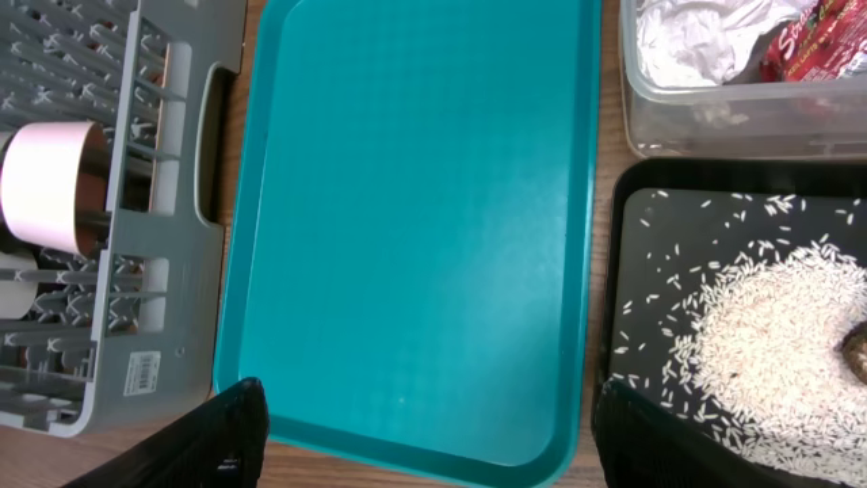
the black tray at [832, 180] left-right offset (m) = 0.239 to the right
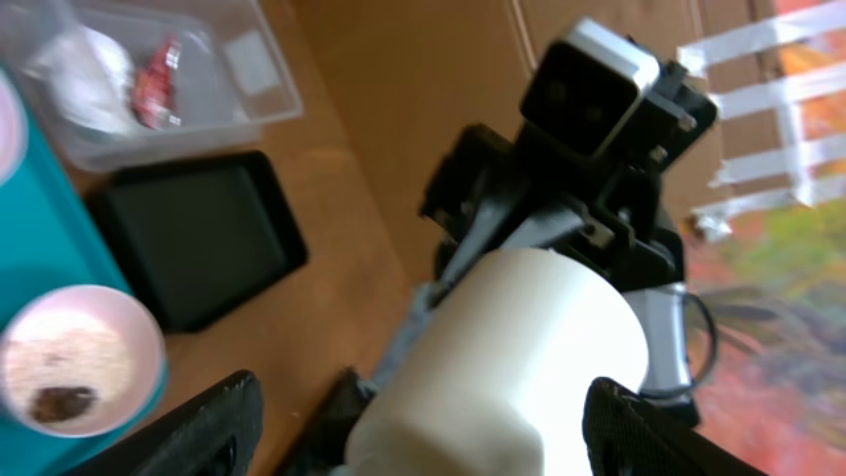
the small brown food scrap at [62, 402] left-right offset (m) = 0.292 to the left
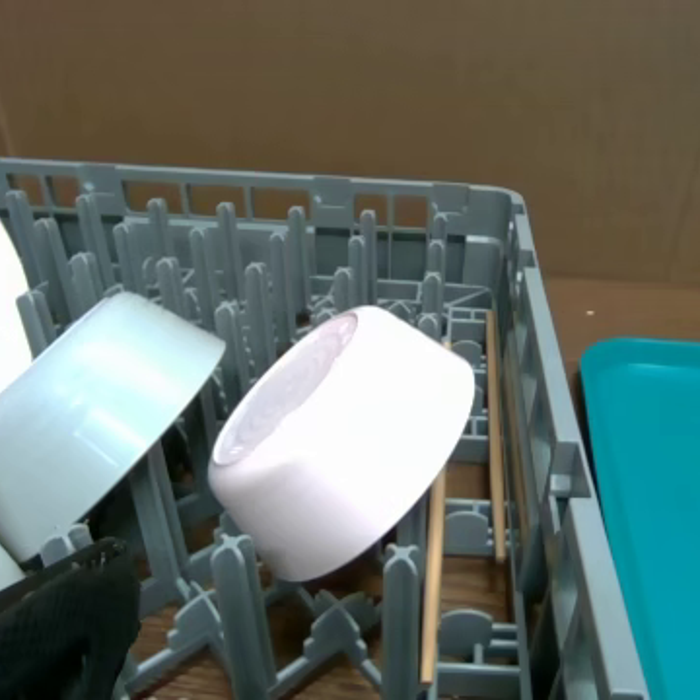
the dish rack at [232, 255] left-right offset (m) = 0.166 to the left
